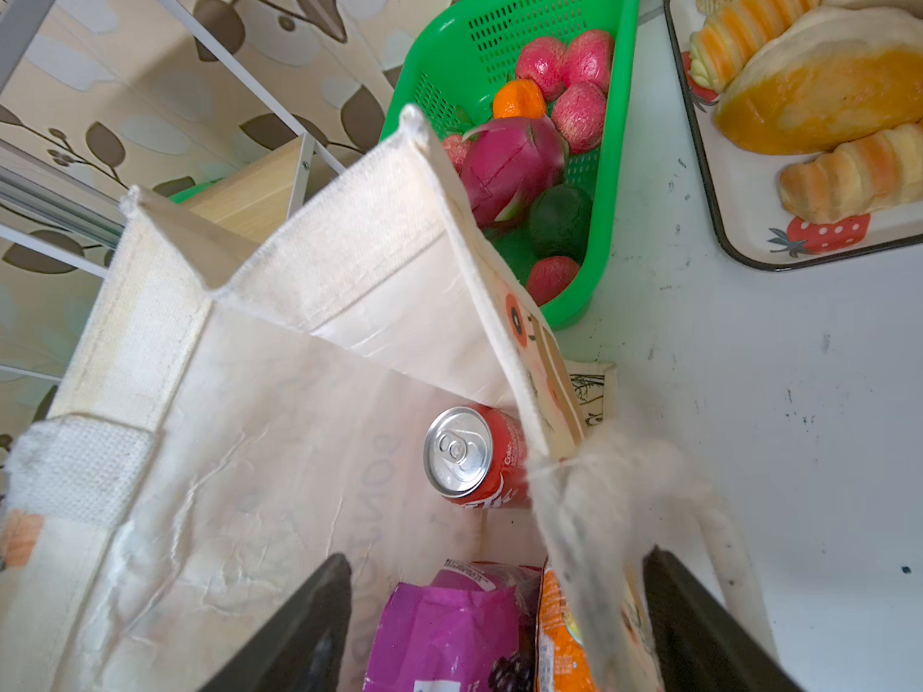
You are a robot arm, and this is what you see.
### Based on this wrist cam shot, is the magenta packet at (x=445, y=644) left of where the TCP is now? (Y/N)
Y.

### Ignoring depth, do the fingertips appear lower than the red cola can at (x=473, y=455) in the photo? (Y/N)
Y.

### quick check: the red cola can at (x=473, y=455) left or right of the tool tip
Confirmed: left.

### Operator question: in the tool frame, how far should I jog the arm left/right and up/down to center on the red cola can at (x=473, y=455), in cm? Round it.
You'd move 1 centimeter left and 8 centimeters down.

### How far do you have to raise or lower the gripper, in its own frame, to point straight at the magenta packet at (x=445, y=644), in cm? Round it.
It's 12 centimeters down in the gripper's frame.

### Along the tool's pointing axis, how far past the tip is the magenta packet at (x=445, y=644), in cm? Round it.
5 centimeters more.

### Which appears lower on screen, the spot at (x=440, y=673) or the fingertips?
The spot at (x=440, y=673) is lower in the image.

